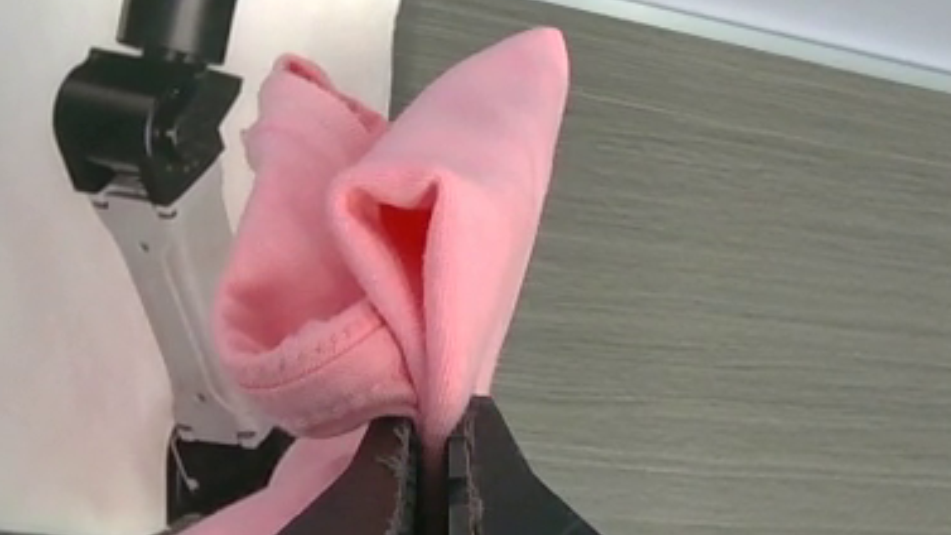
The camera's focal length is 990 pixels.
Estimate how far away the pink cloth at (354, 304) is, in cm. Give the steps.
Real span ≈ 3.9 cm
Opposite edges: (228, 272), (501, 343)
Span in pixels = √((501 - 228)² + (343 - 272)²) = 282 px
Depth = focal length · real span / span in pixels = 990 · 3.9 / 282 = 13.7 cm
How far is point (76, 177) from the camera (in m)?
0.340
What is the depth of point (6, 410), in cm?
32.3
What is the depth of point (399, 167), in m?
0.127
